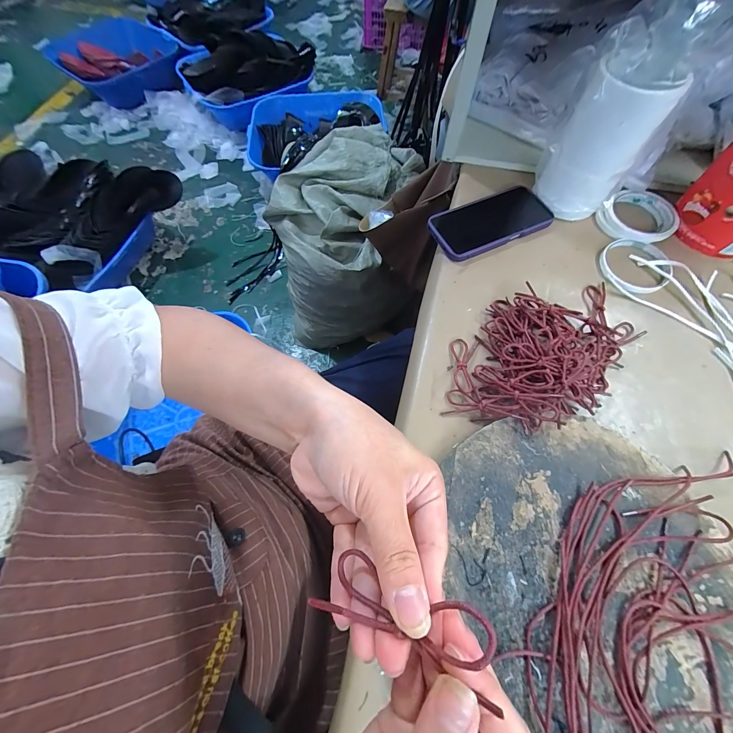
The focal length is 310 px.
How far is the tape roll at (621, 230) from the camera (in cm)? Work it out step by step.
Opposite edges: (595, 212), (679, 225)
Physical span: about 11.7 cm
Apparent span = sqrt((679 - 595)^2 + (225 - 212)^2) = 85 px
Depth = focal length * physical span / apparent span = 310 * 11.7 / 85 = 42.7 cm
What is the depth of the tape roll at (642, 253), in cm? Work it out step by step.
Opposite edges: (598, 267), (671, 267)
Physical span: about 9.4 cm
Apparent span = 671 - 598 = 73 px
Depth = focal length * physical span / apparent span = 310 * 9.4 / 73 = 39.9 cm
